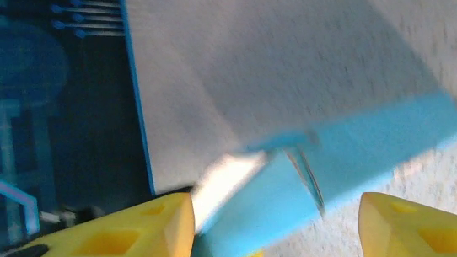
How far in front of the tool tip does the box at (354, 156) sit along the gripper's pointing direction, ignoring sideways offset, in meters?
About 0.041 m, forward only.
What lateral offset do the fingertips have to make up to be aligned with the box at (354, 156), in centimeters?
Should be 3.3 cm to the right.
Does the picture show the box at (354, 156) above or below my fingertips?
The box at (354, 156) appears above the fingertips in the picture.
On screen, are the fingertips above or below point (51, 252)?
The fingertips appear above point (51, 252) in the picture.
